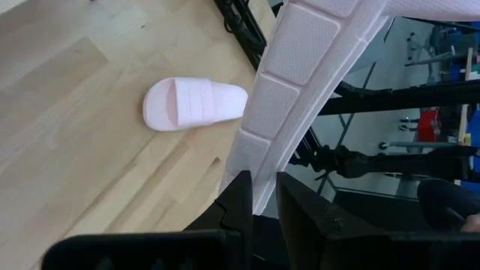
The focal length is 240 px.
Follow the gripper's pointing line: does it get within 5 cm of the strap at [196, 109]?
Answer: Nope
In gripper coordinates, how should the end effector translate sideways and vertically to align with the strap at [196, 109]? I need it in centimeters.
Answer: left by 9.7, down by 5.0
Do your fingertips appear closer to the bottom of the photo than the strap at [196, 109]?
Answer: Yep
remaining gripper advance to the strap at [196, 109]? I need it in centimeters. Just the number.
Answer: 35.0
